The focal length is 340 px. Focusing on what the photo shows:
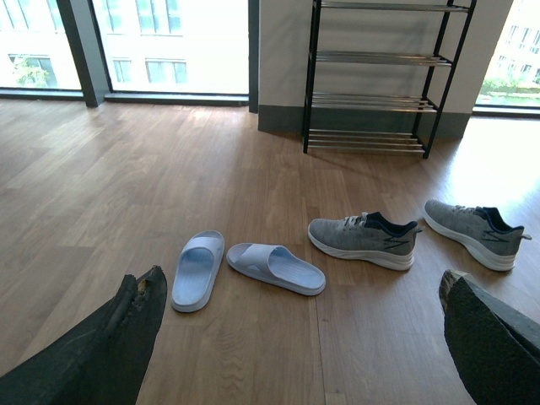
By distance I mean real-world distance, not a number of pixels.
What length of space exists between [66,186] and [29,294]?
0.495 metres

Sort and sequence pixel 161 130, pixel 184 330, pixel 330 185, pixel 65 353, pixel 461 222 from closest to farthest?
1. pixel 65 353
2. pixel 184 330
3. pixel 461 222
4. pixel 330 185
5. pixel 161 130

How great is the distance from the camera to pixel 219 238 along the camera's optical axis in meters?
0.832

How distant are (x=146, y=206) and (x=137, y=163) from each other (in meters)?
0.329

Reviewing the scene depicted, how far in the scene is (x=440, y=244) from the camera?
860mm

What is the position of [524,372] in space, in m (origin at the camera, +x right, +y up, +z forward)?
(0.053, -0.035, 0.070)

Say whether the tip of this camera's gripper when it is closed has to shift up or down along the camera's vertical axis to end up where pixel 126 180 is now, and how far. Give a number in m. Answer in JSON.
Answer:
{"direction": "up", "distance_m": 0.115}

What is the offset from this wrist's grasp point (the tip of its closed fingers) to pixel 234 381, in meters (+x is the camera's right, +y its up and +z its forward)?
(-0.068, -0.277, 0.472)

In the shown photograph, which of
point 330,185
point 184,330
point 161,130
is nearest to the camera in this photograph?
point 184,330

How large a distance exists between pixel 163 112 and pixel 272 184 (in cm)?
98.4

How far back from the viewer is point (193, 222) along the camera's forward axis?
93.3 cm

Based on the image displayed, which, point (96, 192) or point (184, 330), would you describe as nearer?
point (184, 330)

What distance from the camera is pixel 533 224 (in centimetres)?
94.8

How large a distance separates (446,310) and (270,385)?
21.66 inches

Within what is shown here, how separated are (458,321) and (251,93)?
1674 mm

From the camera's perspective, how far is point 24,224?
922 mm

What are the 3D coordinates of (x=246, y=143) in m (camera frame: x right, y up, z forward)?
(-0.097, 0.274, 1.435)

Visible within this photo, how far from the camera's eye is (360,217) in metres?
0.816

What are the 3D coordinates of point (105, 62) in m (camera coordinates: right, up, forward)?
(-0.921, 0.818, 1.879)

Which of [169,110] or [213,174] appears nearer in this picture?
[213,174]

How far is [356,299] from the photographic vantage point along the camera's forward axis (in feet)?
2.362

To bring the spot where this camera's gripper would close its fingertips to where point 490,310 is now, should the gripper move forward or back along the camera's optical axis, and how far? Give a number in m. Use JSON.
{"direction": "back", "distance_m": 0.022}

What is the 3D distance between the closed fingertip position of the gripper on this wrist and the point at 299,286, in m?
0.640

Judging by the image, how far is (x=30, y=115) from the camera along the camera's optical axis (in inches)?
67.91

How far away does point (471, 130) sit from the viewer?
5.220 feet

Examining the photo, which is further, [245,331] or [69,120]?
[69,120]

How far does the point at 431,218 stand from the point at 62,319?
90.5 cm
